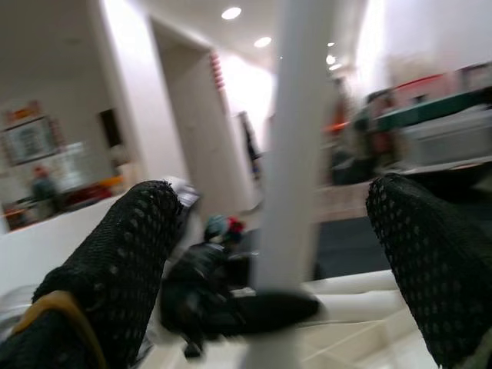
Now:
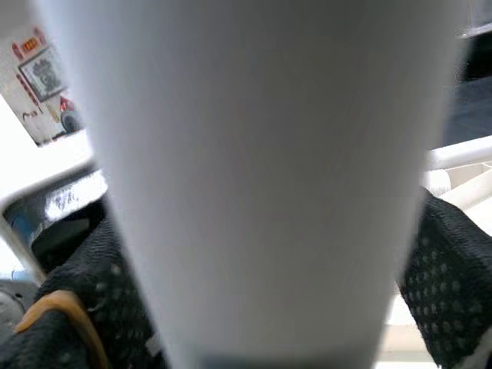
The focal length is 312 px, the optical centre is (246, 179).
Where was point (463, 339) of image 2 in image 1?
on the gripper
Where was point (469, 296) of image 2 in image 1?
on the gripper
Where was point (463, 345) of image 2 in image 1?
on the gripper
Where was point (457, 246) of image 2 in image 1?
on the gripper
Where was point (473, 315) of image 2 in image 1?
on the gripper
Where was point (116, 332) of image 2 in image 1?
on the gripper
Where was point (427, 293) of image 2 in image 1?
on the gripper
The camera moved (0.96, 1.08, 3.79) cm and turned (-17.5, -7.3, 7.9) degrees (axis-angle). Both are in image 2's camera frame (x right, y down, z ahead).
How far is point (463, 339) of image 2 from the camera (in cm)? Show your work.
In image 1: it moves with the camera, so can't triangulate
Depth by eye ≈ 5.5 cm
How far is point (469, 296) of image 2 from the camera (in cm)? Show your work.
In image 1: it moves with the camera, so can't triangulate
Depth by eye ≈ 5.4 cm
